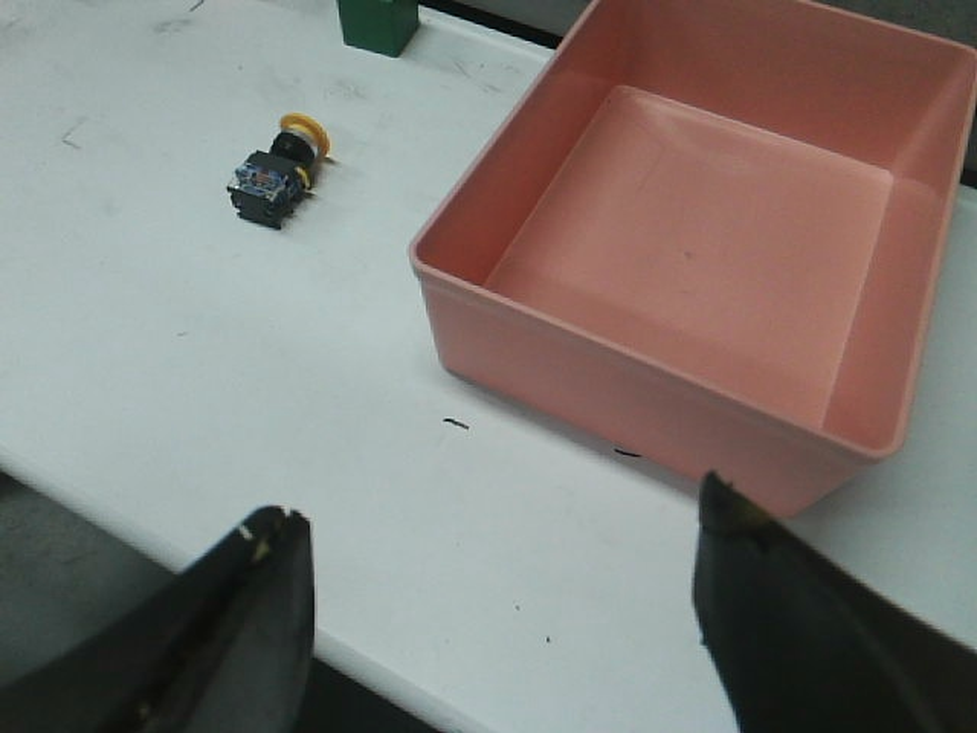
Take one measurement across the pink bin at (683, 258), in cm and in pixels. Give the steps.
Real size ≈ 23.7 cm
Opposite edges: (473, 165), (931, 297)
Size in pixels = √((931 - 473)² + (297 - 165)²) = 477 px
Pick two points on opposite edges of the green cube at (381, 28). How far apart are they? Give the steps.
Real size ≈ 5.9 cm
Opposite edges: (342, 28), (415, 28)
Size in pixels = 415 - 342 = 73 px
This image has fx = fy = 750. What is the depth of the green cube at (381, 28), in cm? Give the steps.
Depth = focal length · real size / size in pixels = 750 · 5.9 / 73 = 60.6 cm
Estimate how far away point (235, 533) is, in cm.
10.1
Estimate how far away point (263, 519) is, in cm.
10.5
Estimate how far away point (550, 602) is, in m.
0.38
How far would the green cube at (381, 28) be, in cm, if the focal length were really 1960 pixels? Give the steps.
Depth = focal length · real size / size in pixels = 1960 · 5.9 / 73 = 158.4 cm
